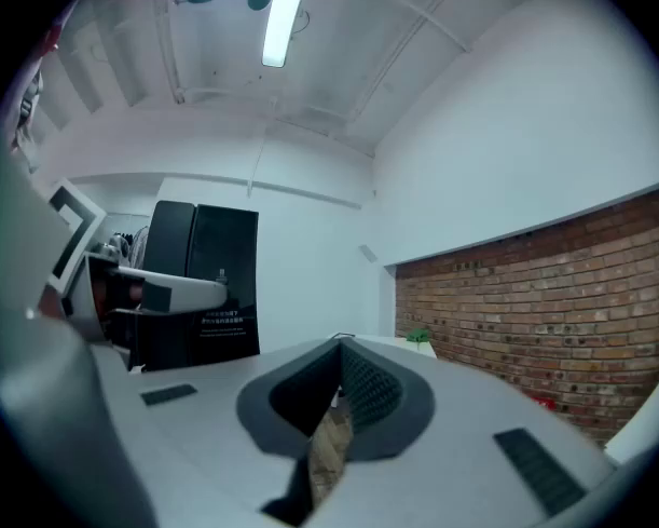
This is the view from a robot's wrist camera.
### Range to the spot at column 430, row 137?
105.4 cm.

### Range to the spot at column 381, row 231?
174.6 cm.

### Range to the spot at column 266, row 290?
141.2 cm.

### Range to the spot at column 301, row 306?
148.8 cm.

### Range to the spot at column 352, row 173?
185.5 cm.

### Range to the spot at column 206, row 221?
15.1 cm.

